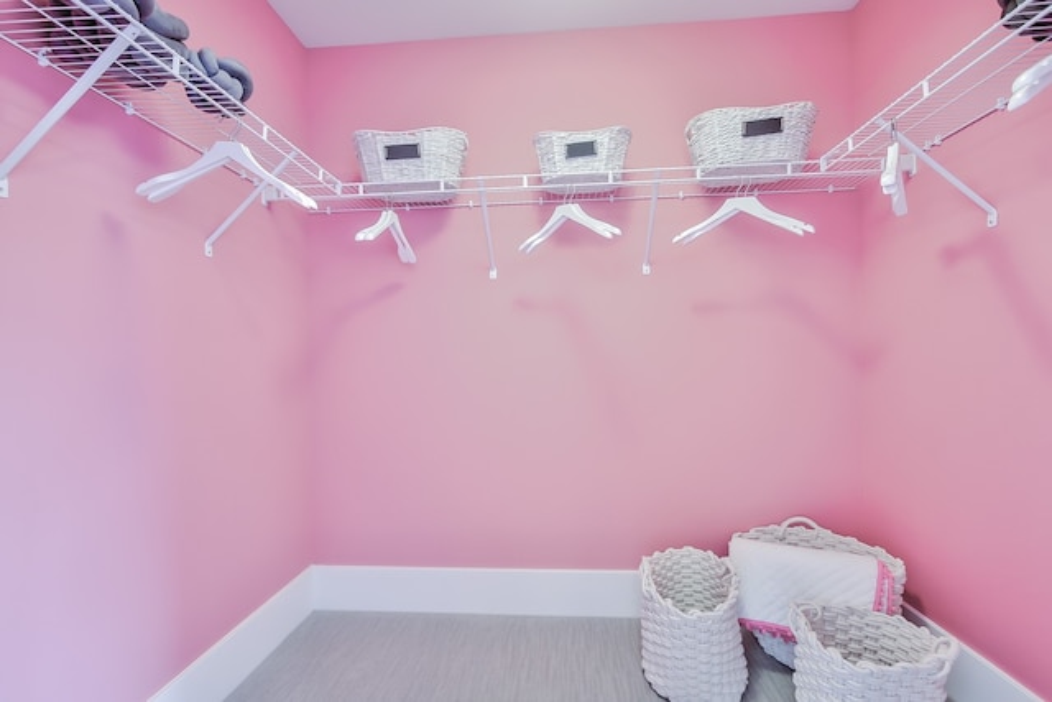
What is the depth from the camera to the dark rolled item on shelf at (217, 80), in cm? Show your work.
Opposite edges: (211, 50), (211, 114)
Physical size across the line of sight ≈ 16.0 cm
Size in pixels = 114 − 50 = 64 px
Focal length ≈ 500 px
Distance = focal length × physical size ÷ size in pixels = 500 × 16.0 ÷ 64 = 125.0 cm
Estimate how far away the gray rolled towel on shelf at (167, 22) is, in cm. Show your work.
Opposite edges: (139, 3), (189, 37)
Physical size across the line of sight ≈ 12.8 cm
Size in pixels = √((189 − 139)² + (37 − 3)²) = 60 px
Distance = focal length × physical size ÷ size in pixels = 500 × 12.8 ÷ 60 = 106.7 cm
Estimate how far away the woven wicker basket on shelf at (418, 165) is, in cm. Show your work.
Opposite edges: (357, 156), (466, 156)
Physical size across the line of sight ≈ 38.5 cm
Size in pixels = 466 − 357 = 109 px
Distance = focal length × physical size ÷ size in pixels = 500 × 38.5 ÷ 109 = 176.6 cm
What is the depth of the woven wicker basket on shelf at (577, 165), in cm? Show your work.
Opposite edges: (534, 141), (630, 141)
Physical size across the line of sight ≈ 33.1 cm
Size in pixels = 630 − 534 = 96 px
Distance = focal length × physical size ÷ size in pixels = 500 × 33.1 ÷ 96 = 172.4 cm
